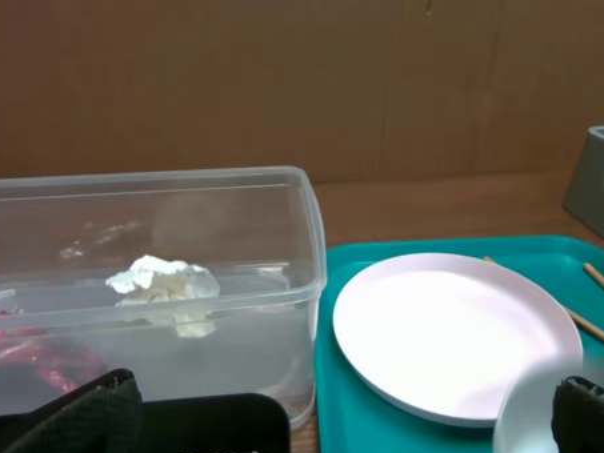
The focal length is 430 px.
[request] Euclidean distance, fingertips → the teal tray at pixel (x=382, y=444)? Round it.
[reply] Roughly 20 cm.
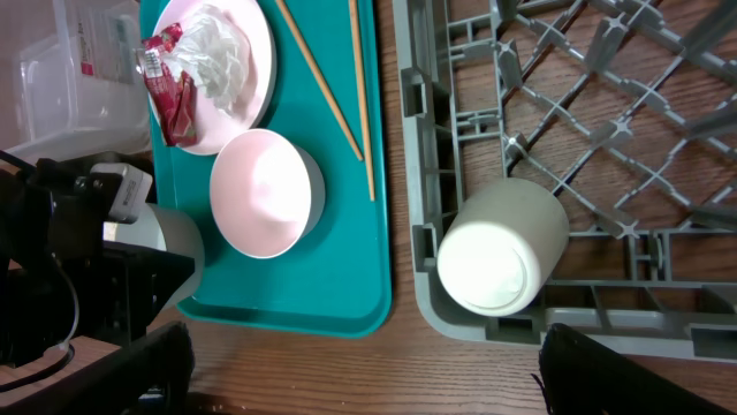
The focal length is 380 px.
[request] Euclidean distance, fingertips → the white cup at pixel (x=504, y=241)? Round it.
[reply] Roughly 12 cm.
